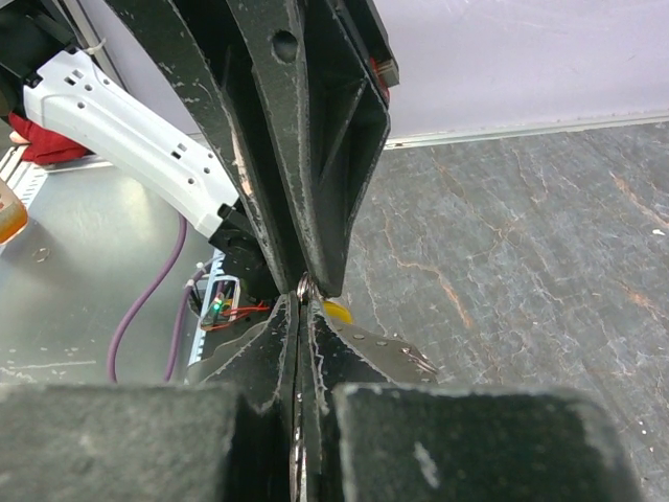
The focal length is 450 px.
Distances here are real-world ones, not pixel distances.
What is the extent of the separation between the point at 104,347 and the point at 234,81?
461 millimetres

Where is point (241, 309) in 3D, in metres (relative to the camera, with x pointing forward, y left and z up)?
(0.495, 0.103, -0.064)

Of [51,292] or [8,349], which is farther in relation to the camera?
[51,292]

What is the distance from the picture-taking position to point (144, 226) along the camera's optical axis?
0.62 meters

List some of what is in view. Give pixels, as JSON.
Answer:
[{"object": "yellow key", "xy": [337, 312]}]

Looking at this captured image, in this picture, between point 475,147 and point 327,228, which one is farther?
point 475,147

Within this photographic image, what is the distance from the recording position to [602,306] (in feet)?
1.53

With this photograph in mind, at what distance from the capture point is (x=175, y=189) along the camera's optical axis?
399 mm

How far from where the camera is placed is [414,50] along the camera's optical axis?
2.050 ft

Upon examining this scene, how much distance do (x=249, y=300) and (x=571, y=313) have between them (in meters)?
0.33

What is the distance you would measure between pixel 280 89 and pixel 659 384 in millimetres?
442

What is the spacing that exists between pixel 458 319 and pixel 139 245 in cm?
41.9

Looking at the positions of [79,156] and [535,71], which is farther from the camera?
[79,156]

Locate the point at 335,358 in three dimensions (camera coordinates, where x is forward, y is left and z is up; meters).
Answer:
(0.091, 0.000, -0.022)

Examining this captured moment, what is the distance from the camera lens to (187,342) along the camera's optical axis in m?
0.49

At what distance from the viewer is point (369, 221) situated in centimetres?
57.5

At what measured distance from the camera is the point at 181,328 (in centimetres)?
50.5

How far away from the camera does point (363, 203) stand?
59.5 centimetres
